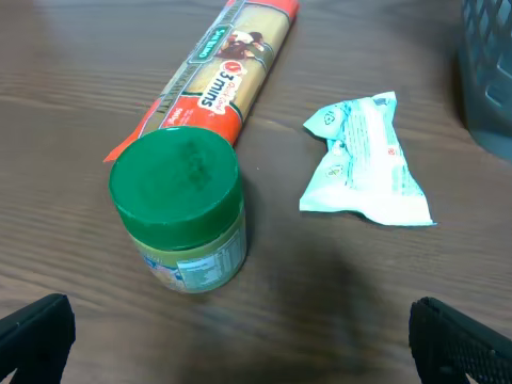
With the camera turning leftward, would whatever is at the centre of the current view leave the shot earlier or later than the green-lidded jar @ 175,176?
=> earlier
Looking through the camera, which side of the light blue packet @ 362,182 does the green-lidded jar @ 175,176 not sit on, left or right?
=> right
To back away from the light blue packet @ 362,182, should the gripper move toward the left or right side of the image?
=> left
